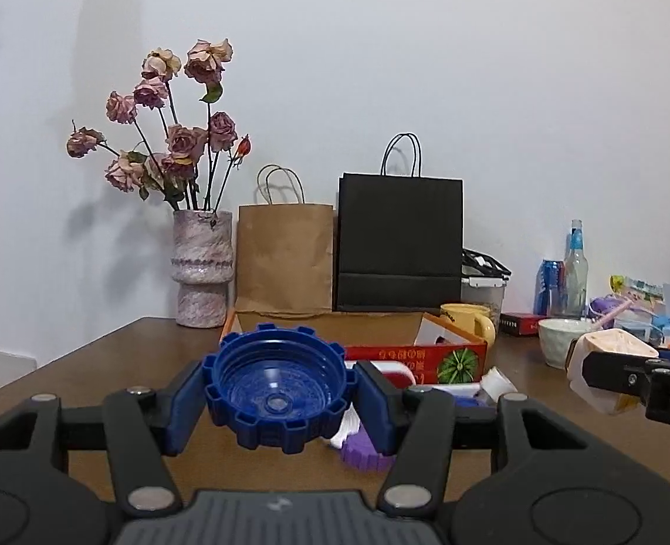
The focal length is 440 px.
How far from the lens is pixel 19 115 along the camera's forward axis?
907 mm

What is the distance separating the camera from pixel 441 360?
0.52m

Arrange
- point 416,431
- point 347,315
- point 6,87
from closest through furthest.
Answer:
point 416,431 → point 347,315 → point 6,87

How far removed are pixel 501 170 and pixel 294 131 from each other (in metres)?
0.50

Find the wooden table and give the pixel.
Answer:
(96,388)

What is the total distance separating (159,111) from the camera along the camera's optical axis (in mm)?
904

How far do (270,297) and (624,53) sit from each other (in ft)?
4.02

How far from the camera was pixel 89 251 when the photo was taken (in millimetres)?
949

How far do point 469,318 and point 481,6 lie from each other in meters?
0.80

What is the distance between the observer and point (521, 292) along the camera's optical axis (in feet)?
3.29

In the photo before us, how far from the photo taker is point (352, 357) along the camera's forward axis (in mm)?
494

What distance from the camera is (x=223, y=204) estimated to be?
955 millimetres

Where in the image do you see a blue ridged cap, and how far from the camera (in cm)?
(275,388), 14.2 cm

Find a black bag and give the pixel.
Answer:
(398, 241)

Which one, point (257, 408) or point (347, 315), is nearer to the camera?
point (257, 408)

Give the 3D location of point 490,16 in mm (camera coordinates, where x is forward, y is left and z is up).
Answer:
(949, -424, 655)

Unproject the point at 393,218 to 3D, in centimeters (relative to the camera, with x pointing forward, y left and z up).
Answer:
(86.5, -11.8, 10.6)

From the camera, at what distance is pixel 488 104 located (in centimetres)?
96.6

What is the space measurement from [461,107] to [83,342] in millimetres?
1097

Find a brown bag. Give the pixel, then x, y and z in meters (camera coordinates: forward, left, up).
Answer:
[287, 259], at (0.902, 0.099, 0.027)

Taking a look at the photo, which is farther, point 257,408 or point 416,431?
point 257,408
